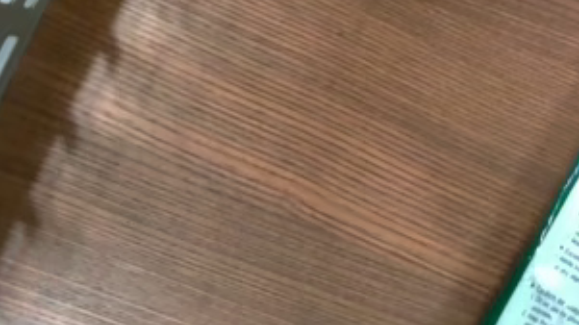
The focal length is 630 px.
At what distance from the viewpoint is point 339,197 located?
0.844ft

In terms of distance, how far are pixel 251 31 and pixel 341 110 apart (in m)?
0.049

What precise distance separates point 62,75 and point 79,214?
0.056m

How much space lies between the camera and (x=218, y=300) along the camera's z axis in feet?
0.859

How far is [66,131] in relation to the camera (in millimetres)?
253

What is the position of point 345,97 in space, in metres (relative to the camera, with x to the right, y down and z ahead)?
(0.023, -0.027, 0.253)

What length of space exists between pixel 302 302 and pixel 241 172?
0.059 m

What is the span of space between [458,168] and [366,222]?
0.044 meters

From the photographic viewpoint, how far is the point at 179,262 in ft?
0.853

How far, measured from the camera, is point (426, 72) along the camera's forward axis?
25.2 cm

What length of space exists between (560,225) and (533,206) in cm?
1.7

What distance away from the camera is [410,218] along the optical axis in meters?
0.259

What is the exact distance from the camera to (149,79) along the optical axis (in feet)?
0.823

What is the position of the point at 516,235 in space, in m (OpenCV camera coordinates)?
(0.094, 0.030, 0.260)

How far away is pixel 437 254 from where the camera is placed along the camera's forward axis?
26.1cm

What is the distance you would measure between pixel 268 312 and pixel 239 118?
0.080 m

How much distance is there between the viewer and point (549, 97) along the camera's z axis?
0.832 ft

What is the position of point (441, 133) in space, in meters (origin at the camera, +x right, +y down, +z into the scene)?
(0.062, -0.012, 0.255)
